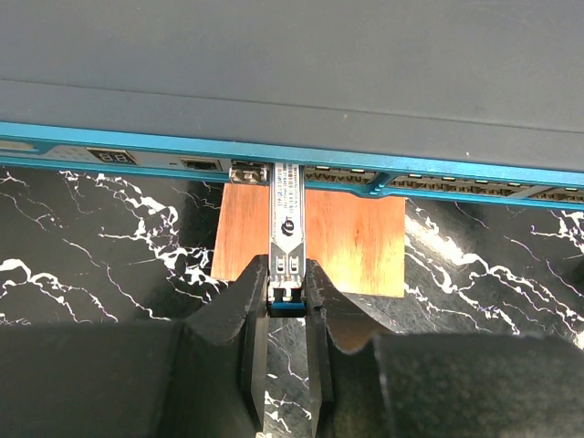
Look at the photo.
Find the distance between the spot at pixel 86,97 and the slim silver plug located at 287,224. (Use "absent" if it's out of view.)
3.3 inches
distance from camera to the spot at pixel 51,30?
5.0 inches
Give a pixel on a port, and its distance along the optical axis in inches. (Use "absent" if it's out of view.)
248,173, 5.2 inches
What is the distance between the spot at pixel 416,136 and the spot at pixel 222,303, measured point to point?
3.6 inches
